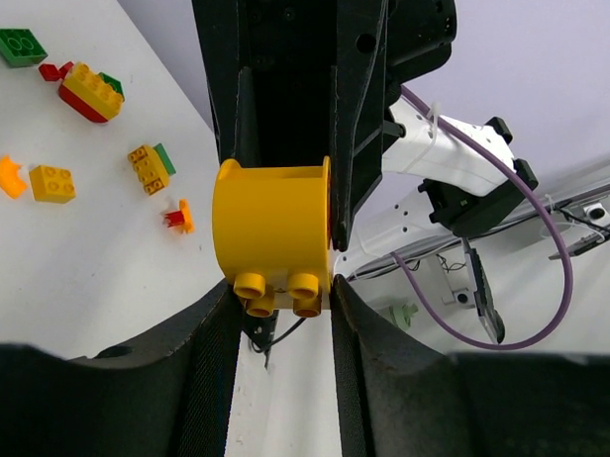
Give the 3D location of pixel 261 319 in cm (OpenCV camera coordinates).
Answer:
(-7.1, 15.0, 63.1)

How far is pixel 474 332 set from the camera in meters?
1.004

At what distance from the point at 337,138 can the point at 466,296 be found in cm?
94.0

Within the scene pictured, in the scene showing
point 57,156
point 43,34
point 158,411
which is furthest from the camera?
point 43,34

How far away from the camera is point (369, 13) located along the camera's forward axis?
0.146 m

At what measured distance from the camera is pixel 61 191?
0.389 meters

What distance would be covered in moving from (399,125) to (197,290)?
1.195ft

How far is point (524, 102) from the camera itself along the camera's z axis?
718mm

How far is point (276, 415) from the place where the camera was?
0.614 meters

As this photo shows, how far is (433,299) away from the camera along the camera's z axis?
1030mm

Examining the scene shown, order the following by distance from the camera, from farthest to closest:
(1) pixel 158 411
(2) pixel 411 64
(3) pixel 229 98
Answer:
(2) pixel 411 64, (3) pixel 229 98, (1) pixel 158 411

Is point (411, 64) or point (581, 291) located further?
point (581, 291)

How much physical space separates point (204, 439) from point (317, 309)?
0.053m

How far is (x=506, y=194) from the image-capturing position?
42.9 centimetres

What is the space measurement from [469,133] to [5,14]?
52.6 centimetres

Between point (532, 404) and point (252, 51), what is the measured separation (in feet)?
0.570

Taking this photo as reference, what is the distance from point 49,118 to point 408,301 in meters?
1.025

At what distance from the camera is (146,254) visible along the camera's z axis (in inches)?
19.07

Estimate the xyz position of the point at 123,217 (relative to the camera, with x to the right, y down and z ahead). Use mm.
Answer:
(-224, -14, 473)

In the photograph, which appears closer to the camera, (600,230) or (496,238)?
(600,230)

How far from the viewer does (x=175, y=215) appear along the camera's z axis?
537 mm

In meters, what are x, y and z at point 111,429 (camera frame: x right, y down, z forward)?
(-0.027, 0.028, 0.052)
